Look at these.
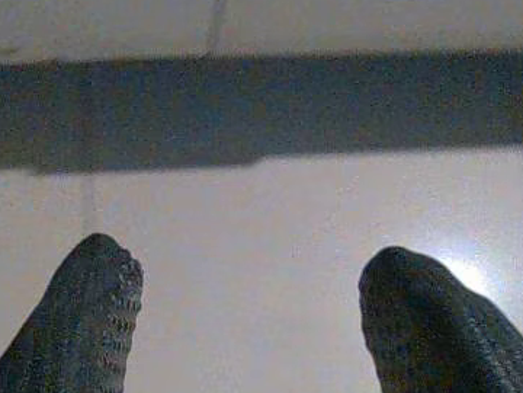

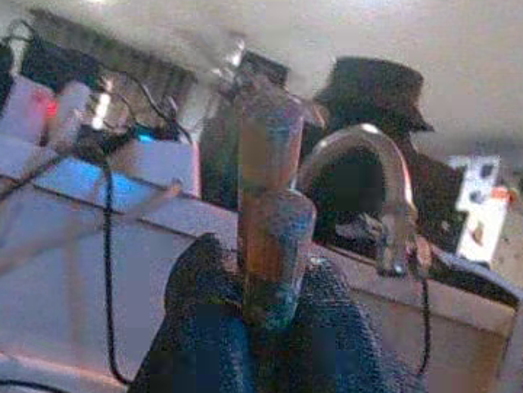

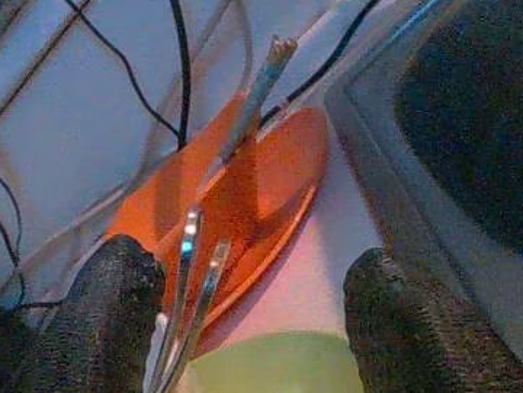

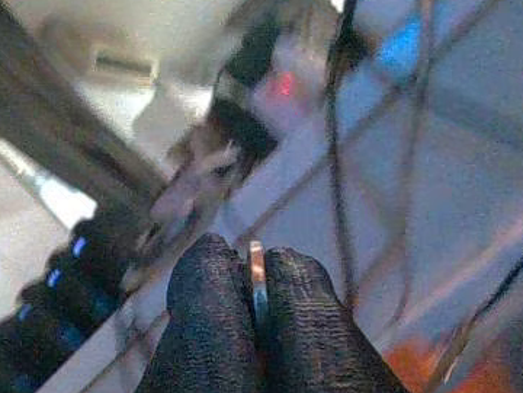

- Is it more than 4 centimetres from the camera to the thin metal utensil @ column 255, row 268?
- Yes.
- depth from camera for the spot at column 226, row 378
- 6.3 centimetres, roughly.
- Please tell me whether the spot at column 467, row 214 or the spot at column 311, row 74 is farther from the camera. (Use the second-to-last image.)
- The spot at column 311, row 74 is the more distant one.
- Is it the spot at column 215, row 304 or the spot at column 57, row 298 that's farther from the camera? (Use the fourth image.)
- The spot at column 57, row 298 is deeper.
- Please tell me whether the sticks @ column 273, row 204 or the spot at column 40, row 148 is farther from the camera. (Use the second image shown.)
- I'd go with the spot at column 40, row 148.
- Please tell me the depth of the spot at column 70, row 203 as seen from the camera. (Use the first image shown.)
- Maybe 68.5 centimetres.
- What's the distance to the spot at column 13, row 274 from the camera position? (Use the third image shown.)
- Approximately 61.0 centimetres.
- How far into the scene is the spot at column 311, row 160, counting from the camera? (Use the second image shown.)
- 54.9 centimetres.
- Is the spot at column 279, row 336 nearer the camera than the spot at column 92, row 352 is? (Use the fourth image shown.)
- Yes.
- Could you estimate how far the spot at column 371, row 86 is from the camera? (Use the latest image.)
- It's 51.6 centimetres away.
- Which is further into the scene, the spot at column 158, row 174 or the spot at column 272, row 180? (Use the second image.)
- Farther: the spot at column 158, row 174
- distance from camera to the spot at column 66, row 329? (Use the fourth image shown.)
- Looks like 70.2 centimetres.
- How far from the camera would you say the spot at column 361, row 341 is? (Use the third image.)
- About 9.4 centimetres.
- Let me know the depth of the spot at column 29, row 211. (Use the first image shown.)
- Maybe 67.5 centimetres.
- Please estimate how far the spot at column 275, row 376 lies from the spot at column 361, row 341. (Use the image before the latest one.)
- That's roughly 14.7 centimetres.
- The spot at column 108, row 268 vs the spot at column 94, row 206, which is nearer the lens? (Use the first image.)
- Pretty sure it's the spot at column 108, row 268.
